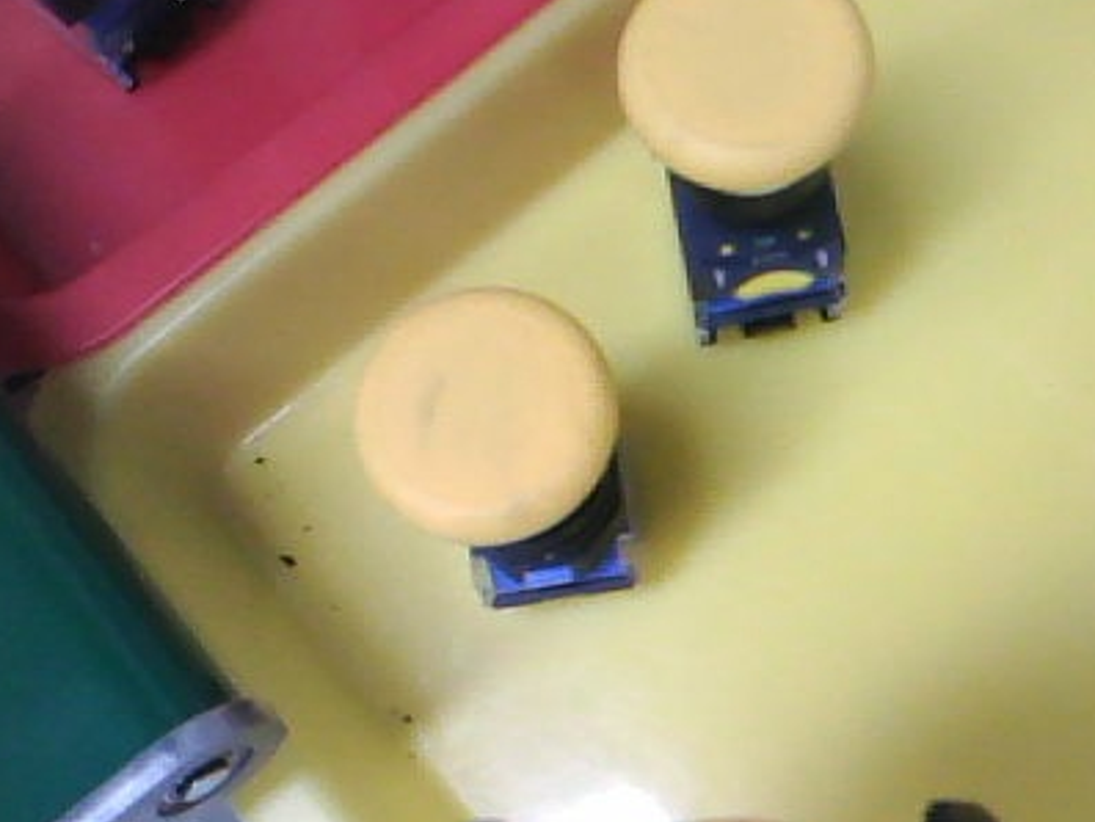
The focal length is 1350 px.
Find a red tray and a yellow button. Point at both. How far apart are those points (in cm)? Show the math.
Red tray: pixel (59, 202), depth ≈ 28.6 cm
Yellow button: pixel (746, 51), depth ≈ 20.3 cm
Gap across the image ≈ 14.1 cm
Depth gap = 28.6 - 20.3 = 8.3 cm
Total distance = sqrt(gap across the image^2 + depth gap^2) = sqrt(14.1^2 + 8.3^2) = 16.4 cm
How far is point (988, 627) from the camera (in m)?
0.258
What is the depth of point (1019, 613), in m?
0.258
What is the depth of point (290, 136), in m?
0.254
